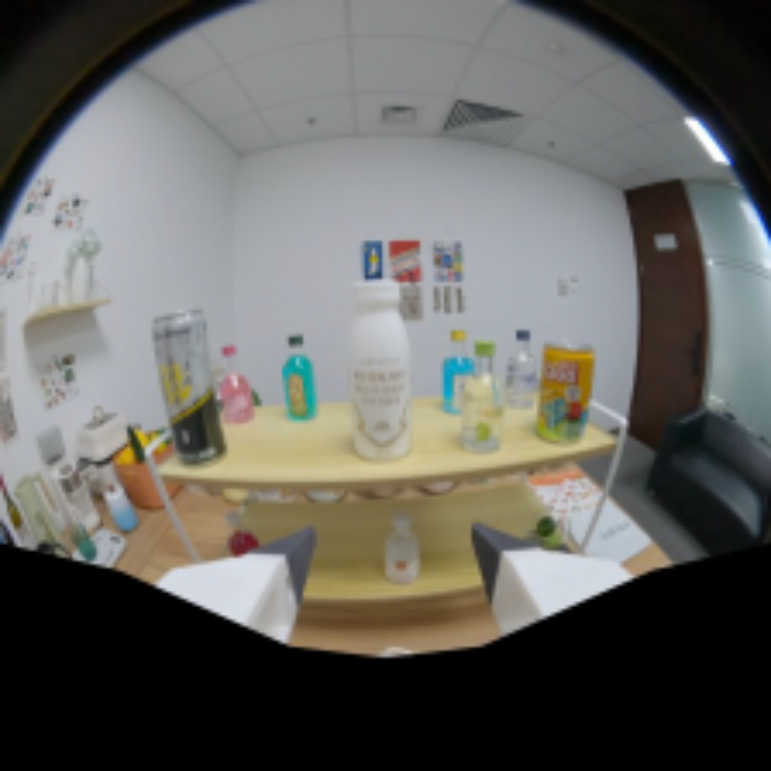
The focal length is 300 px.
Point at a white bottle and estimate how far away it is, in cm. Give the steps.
Location: (380, 394)
Endpoints: (382, 280), (382, 459)
Size in the image = 459 - 280 = 179 px
Physical size ≈ 14.7 cm
Distance from the camera = focal length · physical size / size in the image = 300 · 14.7 / 179 = 24.6 cm
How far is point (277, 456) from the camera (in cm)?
26.7
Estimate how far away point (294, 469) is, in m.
0.24
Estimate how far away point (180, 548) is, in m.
0.48
